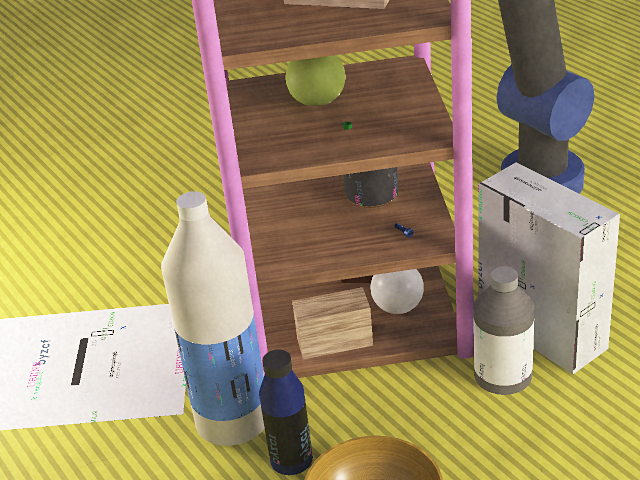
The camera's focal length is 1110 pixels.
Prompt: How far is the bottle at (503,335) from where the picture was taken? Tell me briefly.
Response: Roughly 1.24 metres from the viewpoint.

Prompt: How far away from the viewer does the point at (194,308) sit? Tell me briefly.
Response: Roughly 1.15 metres.

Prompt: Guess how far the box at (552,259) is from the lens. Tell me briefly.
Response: Somewhere near 1.25 metres.

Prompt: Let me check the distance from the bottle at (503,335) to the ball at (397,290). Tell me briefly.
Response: About 0.17 metres, straight-line.

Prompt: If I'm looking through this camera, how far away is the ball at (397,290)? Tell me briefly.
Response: I'd estimate 1.37 metres.

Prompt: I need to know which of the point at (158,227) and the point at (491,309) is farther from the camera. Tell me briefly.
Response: The point at (158,227) lies farther out.

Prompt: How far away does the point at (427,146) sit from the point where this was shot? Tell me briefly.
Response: Close to 1.19 metres.

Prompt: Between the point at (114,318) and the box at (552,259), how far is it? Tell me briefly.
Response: That's roughly 0.58 metres.

